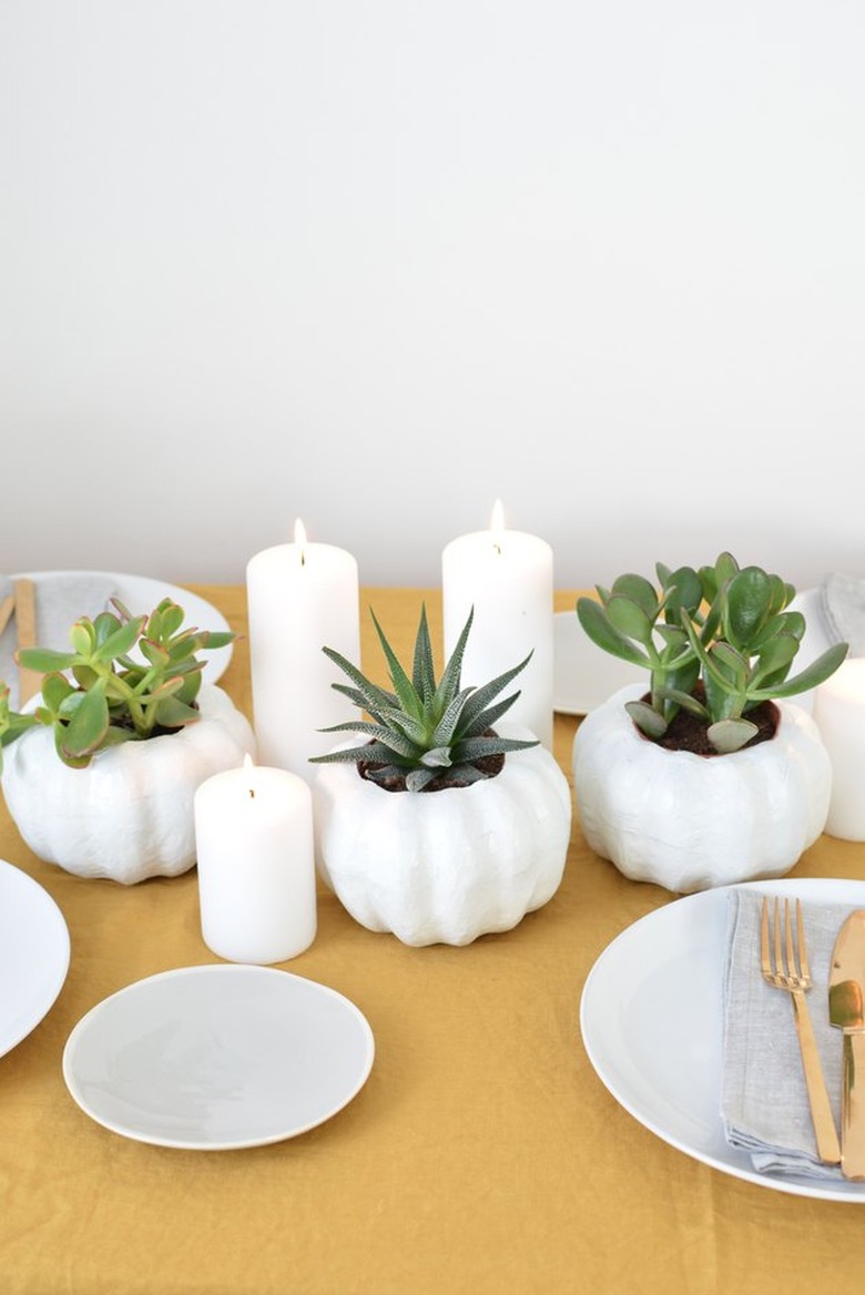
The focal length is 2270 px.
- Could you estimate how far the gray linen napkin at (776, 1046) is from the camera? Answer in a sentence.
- Along the camera's viewing axis, the gray linen napkin at (776, 1046) is 4.0 ft out.
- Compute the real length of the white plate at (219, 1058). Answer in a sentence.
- The span of the white plate at (219, 1058) along its longest direction is 0.5 ft.
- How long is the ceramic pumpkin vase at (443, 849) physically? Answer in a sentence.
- The object referred to as the ceramic pumpkin vase at (443, 849) is roughly 0.5 ft long.
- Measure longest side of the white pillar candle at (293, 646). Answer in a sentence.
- Taking its longest dimension, the white pillar candle at (293, 646) measures about 0.5 ft.
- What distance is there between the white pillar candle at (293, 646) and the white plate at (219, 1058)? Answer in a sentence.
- The white plate at (219, 1058) lies at a distance from the white pillar candle at (293, 646) of about 0.9 ft.
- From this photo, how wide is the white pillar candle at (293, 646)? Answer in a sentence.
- The width of the white pillar candle at (293, 646) is 0.2 ft.
